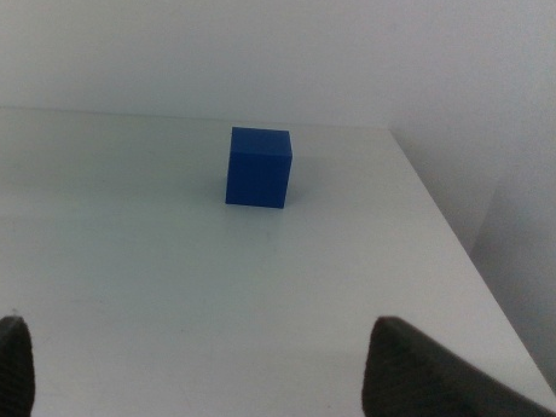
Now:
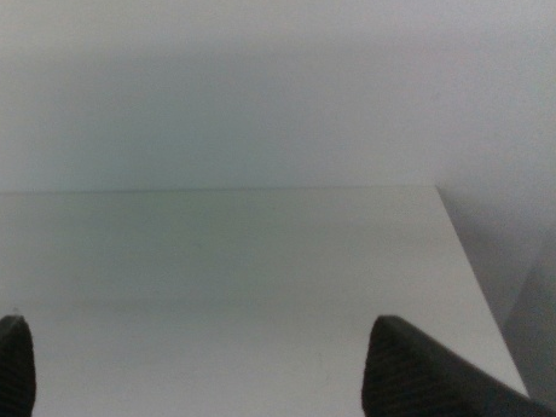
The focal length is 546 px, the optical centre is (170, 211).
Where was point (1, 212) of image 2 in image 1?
out of view
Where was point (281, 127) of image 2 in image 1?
[242, 46]
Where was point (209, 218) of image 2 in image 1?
[162, 132]
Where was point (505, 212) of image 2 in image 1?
[453, 161]
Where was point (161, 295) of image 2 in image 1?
[105, 182]
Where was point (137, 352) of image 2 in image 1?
[73, 221]
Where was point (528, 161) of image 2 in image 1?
[477, 105]
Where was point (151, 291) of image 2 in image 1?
[95, 179]
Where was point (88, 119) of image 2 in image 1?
[46, 17]
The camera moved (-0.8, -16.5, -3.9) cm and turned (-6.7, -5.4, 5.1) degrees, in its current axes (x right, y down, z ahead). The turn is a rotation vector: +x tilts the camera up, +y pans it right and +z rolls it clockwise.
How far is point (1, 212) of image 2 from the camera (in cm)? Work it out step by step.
Same point in image 1: out of view, so can't triangulate
Depth ≈ 66.0 cm
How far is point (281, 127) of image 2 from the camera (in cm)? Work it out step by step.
Same point in image 1: (242, 46)
Lens distortion: small
Corrected for the turn = (242, 46) rotated by (6.7, 5.4, -5.1) degrees = (281, -39)
Shift in y = -39 - 127 = -166 px
Pixels from centre = -39 - 211 = -250 px
Depth = (focal length · move down - pixels from centre · move ahead) / shift = (546 · (-16.5) - (-250) · (-3.9)) / (-166) = (-9009 - 975) / (-166) = -9984 / (-166) = 60.1 cm
